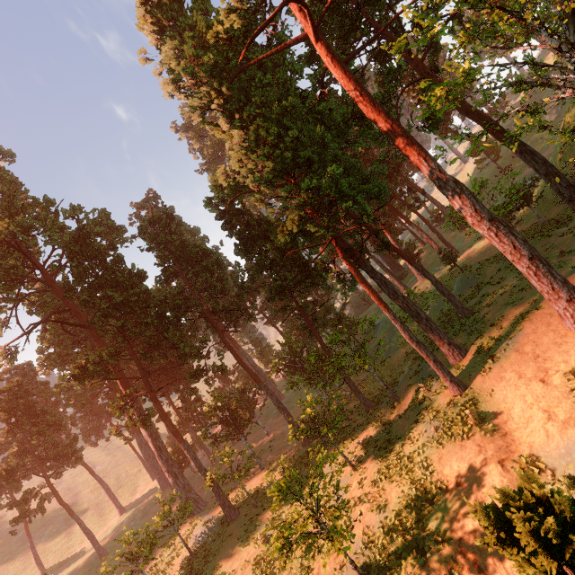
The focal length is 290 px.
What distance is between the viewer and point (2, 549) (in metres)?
51.8

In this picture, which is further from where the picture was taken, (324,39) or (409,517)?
(324,39)

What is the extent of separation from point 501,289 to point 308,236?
605 inches

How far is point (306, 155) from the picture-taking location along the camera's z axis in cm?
1596

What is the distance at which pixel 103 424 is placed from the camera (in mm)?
52625

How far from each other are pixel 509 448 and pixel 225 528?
22.5 m

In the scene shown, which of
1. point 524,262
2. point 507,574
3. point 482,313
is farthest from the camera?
point 482,313

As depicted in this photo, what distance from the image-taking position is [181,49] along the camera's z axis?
2091cm

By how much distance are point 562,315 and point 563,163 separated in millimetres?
23721

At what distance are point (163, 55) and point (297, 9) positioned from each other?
10892 mm

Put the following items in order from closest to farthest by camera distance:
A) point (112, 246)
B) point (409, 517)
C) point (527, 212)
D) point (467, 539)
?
point (467, 539) < point (409, 517) < point (112, 246) < point (527, 212)

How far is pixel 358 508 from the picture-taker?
1516 centimetres

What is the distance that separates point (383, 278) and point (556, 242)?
1456cm

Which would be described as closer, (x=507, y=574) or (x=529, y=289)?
(x=507, y=574)

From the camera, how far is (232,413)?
1164 inches

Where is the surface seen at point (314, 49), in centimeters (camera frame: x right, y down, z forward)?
(196, -1700, 2056)

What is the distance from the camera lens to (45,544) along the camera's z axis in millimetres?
48781

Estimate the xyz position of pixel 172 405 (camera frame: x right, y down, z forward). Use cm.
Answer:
(-1621, 1672, 4069)

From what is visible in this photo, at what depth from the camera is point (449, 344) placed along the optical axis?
19078 mm

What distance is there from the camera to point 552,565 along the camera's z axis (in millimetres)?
3861

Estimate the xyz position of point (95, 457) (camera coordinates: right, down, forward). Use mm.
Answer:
(-48121, 42712, 72125)

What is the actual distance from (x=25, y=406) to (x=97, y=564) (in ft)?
68.9
